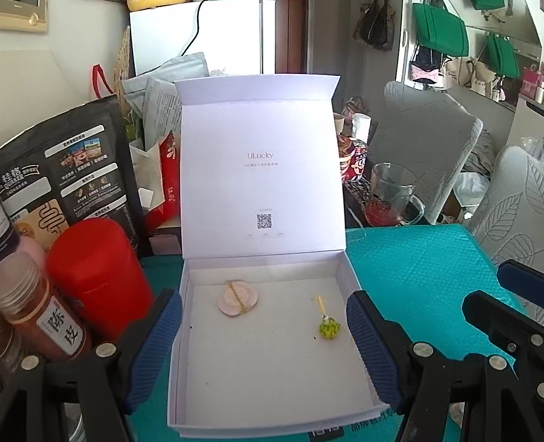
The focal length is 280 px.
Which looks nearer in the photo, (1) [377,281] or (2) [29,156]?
(2) [29,156]

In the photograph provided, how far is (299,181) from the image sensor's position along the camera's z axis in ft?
1.240

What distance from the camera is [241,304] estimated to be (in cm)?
35.6

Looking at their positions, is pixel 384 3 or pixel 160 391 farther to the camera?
pixel 384 3

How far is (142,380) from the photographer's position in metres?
0.066

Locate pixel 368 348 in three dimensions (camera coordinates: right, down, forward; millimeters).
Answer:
(33, 43, 86)

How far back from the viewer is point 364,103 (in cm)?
230.4

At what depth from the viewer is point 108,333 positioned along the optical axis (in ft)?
0.884

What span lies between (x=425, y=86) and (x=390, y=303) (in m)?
1.892

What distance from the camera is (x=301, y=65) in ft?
11.393

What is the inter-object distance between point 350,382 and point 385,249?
239 mm

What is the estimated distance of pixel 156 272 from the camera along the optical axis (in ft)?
1.338

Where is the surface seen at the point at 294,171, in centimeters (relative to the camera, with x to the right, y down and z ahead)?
(3.0, -6.7, 37.8)

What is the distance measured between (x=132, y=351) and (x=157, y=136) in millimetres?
538

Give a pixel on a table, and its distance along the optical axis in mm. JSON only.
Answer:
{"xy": [410, 261], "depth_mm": 427}

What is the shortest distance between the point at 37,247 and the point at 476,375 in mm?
370

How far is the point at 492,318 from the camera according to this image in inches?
3.88
